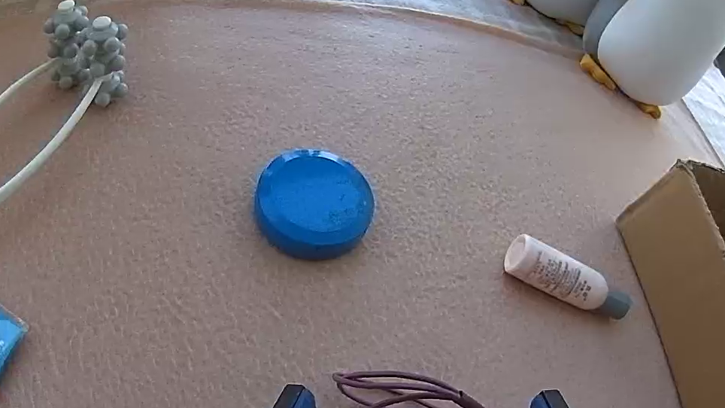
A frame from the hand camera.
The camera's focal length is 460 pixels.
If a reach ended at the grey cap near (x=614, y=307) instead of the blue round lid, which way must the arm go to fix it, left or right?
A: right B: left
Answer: B: left
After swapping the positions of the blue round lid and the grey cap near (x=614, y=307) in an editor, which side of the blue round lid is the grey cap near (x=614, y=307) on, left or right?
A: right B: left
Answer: B: left
